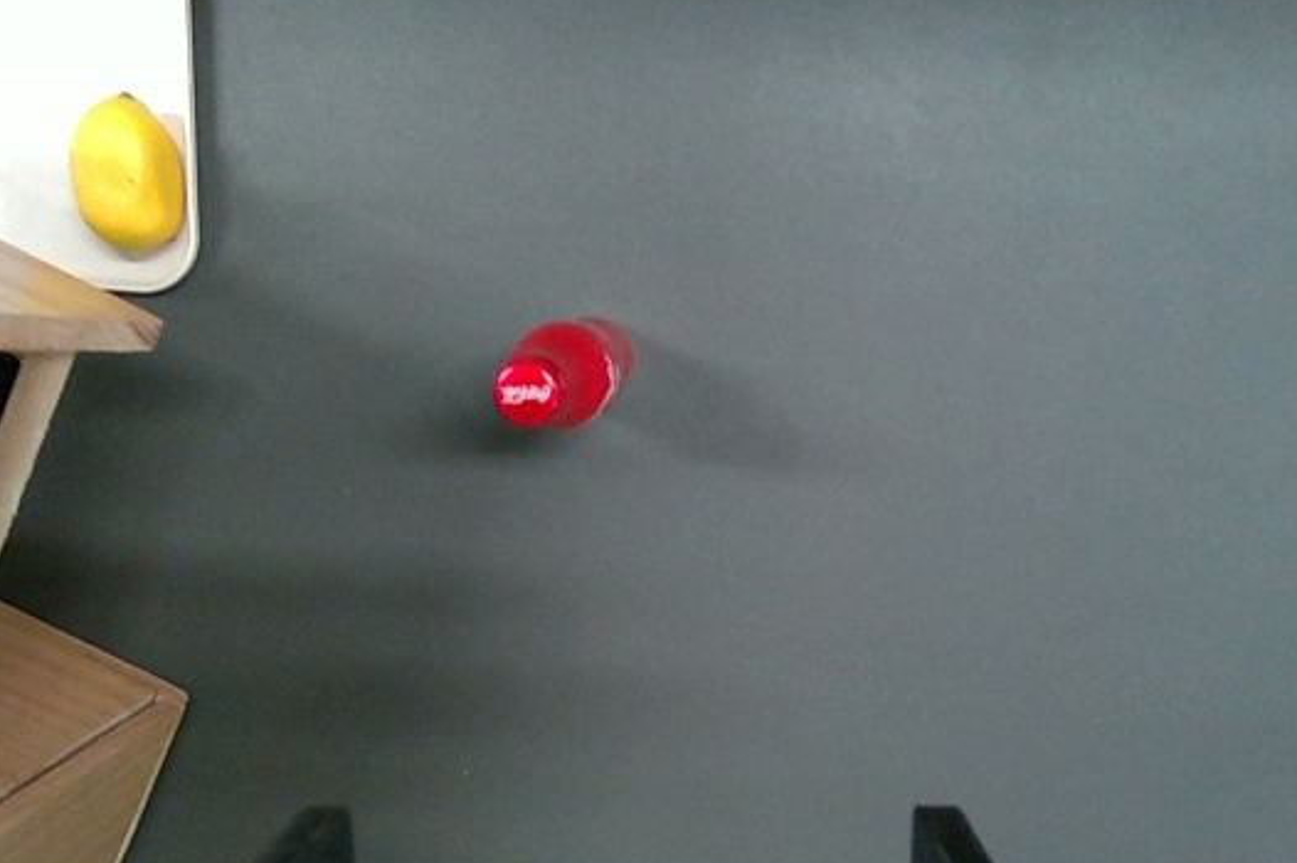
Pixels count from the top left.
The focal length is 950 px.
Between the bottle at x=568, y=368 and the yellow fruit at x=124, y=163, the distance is 30.2cm.
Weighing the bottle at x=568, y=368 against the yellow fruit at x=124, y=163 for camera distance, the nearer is the bottle.
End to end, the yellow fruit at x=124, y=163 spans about 8.3cm.
